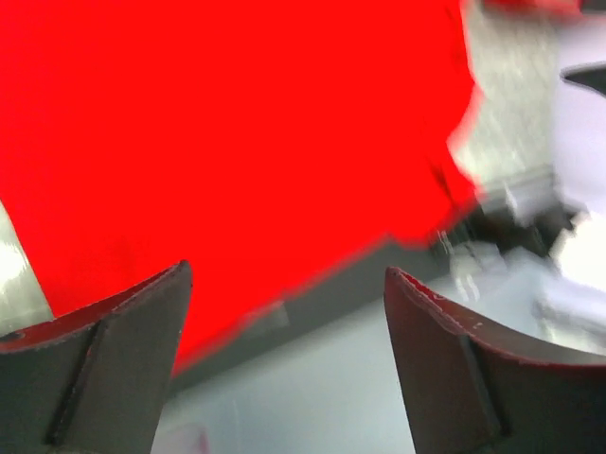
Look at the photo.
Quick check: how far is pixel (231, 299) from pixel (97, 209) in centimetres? 15.6 centimetres
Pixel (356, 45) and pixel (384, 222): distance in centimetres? 21.7 centimetres
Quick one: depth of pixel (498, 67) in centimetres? 56.7 centimetres
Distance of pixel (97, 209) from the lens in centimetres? 30.4 centimetres
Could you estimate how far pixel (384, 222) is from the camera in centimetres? 48.8 centimetres
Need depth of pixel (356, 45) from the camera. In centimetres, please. 41.5 centimetres
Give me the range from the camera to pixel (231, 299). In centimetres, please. 38.8 centimetres
